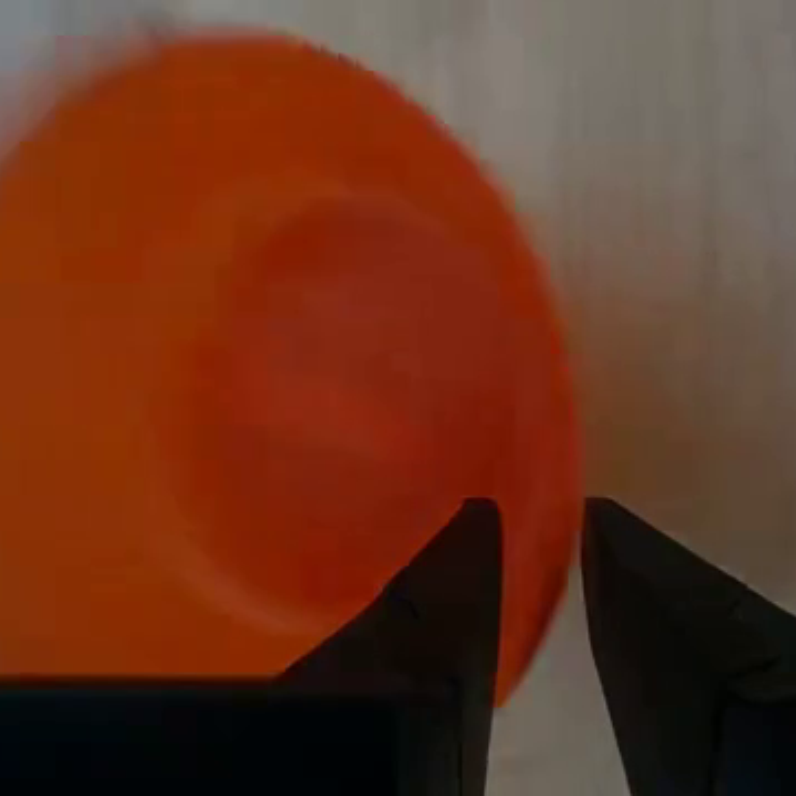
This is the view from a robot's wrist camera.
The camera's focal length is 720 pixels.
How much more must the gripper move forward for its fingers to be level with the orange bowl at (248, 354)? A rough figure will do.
5 cm

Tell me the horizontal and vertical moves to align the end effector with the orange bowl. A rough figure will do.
left by 6 cm, up by 1 cm

